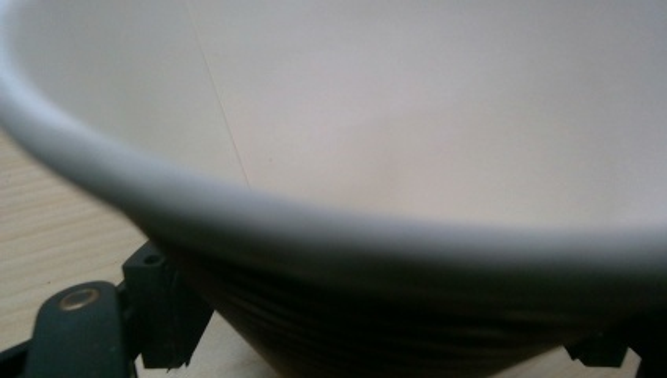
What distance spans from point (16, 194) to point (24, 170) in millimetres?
18

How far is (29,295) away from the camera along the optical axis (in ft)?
0.42

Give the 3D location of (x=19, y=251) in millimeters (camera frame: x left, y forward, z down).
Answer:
(131, 141, 26)

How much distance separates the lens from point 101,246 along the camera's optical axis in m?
0.14

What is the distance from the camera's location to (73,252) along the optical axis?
0.462 feet

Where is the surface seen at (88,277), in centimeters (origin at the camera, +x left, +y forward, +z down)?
(9.6, 13.3, 3.5)

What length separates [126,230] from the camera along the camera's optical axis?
0.490 ft

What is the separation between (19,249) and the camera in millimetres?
142

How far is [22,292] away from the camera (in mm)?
129

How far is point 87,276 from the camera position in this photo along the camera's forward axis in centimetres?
13.3

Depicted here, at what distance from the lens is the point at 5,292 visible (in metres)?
0.13

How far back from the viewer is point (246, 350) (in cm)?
11.4

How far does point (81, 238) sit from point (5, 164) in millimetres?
78

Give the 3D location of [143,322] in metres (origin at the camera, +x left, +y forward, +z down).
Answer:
(0.036, 0.064, 0.025)
